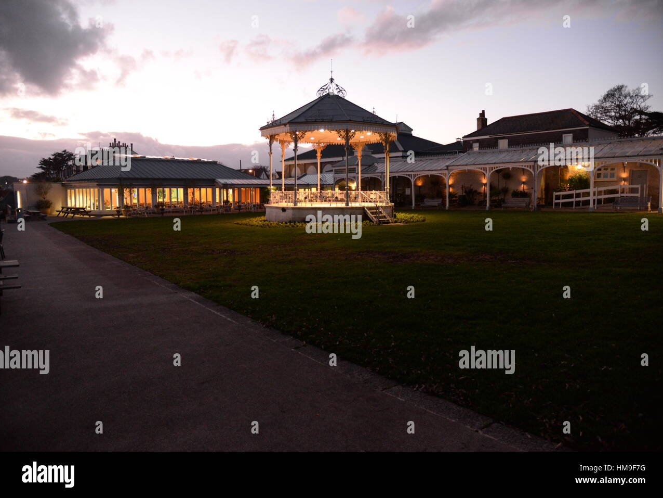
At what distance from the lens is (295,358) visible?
208 inches

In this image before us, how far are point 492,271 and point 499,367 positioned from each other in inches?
220

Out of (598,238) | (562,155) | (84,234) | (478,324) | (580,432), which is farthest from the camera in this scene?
(562,155)

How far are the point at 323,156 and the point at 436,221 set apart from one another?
42.7m

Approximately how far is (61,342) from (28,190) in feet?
146

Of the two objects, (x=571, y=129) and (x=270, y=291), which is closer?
(x=270, y=291)

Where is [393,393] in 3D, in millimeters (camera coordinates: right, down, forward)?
(626, 1452, 4337)

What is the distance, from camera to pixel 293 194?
25730 mm

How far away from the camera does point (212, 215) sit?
1465 inches

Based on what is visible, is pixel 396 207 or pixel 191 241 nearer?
pixel 191 241

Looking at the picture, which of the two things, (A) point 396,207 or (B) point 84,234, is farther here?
(A) point 396,207

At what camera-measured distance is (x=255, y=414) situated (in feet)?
12.9

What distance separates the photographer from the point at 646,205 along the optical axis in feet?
90.0

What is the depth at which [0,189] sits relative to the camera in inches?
2087

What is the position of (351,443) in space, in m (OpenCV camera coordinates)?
(0.16, 1.55, 3.44)

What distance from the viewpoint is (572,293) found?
783 cm

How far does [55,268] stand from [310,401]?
35.8 feet

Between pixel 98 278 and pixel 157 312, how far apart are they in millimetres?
4134

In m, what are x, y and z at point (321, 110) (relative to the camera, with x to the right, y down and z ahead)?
(-0.62, -8.52, 26.39)

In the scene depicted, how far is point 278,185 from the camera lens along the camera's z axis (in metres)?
43.3

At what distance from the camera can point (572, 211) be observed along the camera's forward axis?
94.6 ft

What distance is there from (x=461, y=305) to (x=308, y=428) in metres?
4.42

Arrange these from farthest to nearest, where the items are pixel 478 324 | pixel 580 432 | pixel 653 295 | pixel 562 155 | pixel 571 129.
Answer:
pixel 571 129 > pixel 562 155 > pixel 653 295 > pixel 478 324 > pixel 580 432
